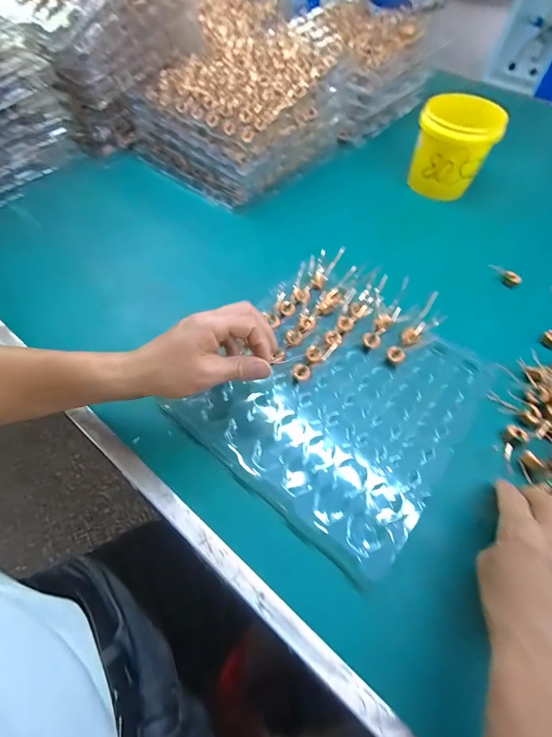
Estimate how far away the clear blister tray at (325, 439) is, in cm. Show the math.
Opposite edges: (163, 402), (366, 586)
Physical span ≈ 30.8 cm
Apparent span = √((366 − 163)² + (586 − 402)²) = 274 px
Focal length ≈ 340 px
Distance from the camera = focal length × physical span ÷ apparent span = 340 × 30.8 ÷ 274 = 38.2 cm
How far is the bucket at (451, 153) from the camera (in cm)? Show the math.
Opposite edges: (472, 94), (437, 200)
Physical span ≈ 19.1 cm
Apparent span = √((472 − 437)² + (200 − 94)²) = 112 px
Distance from the camera = focal length × physical span ÷ apparent span = 340 × 19.1 ÷ 112 = 58.0 cm
